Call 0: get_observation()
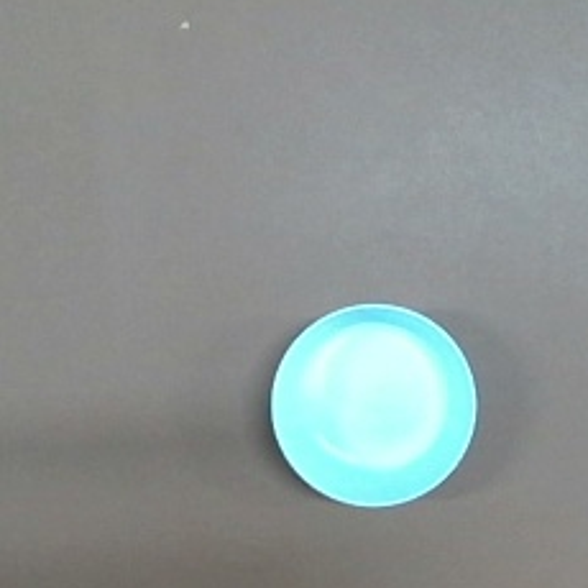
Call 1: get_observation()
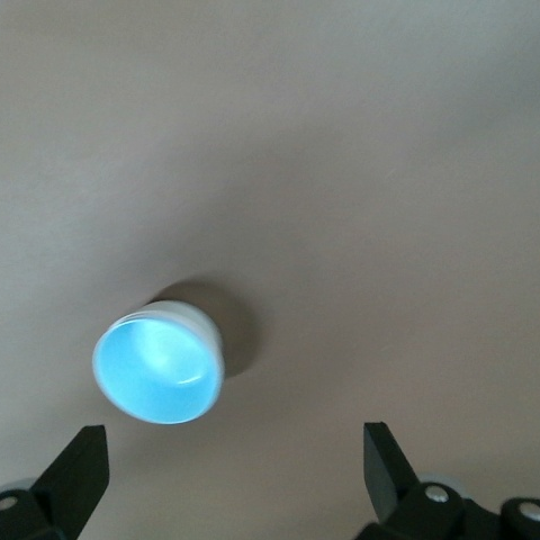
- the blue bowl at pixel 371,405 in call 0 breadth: 122 mm
